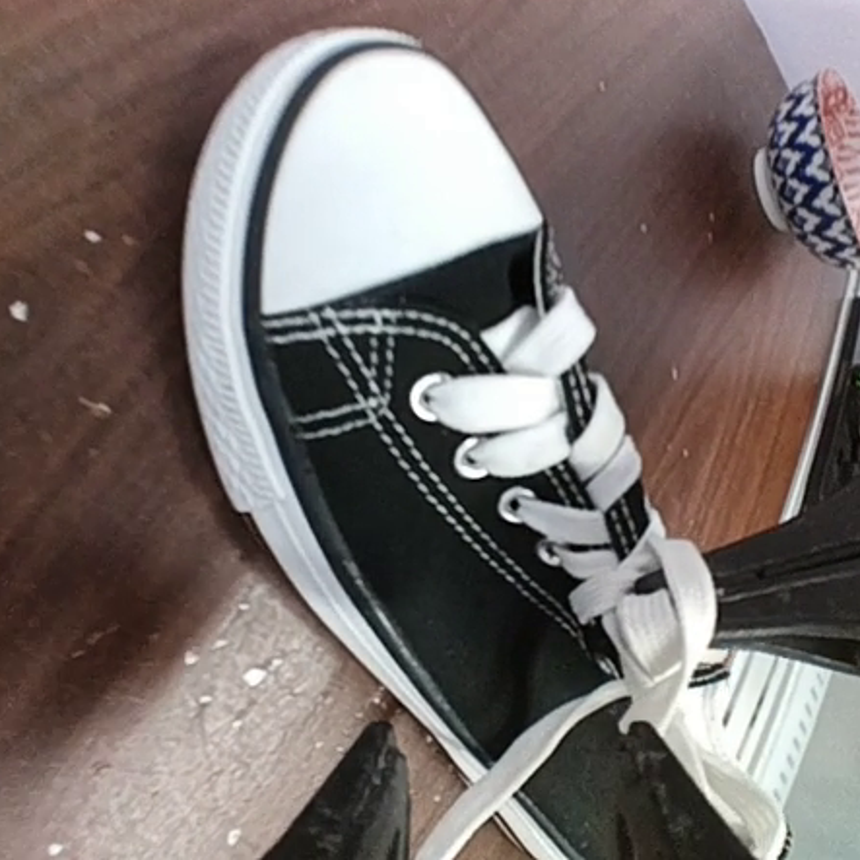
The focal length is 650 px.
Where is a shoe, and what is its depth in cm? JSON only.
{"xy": [420, 443], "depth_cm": 12.4}
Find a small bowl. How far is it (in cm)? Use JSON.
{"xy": [818, 169], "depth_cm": 27.0}
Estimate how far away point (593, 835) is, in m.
0.155
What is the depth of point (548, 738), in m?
0.132
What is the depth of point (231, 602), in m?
0.128
